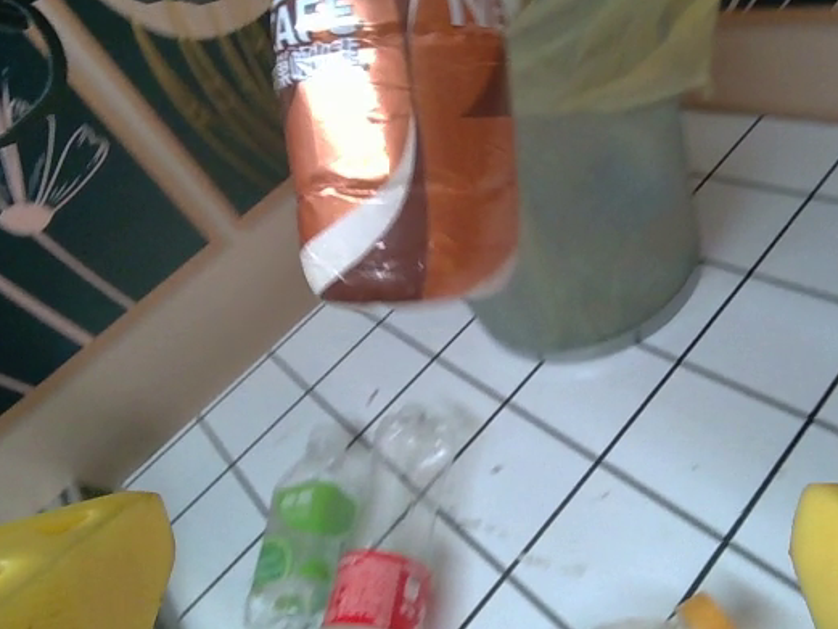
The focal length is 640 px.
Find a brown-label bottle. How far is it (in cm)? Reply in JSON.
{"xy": [390, 47], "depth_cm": 13.6}
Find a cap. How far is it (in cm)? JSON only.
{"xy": [708, 620], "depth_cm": 31.4}
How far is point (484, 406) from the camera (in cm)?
53.0
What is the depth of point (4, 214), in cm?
59.1
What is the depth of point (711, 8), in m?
0.380
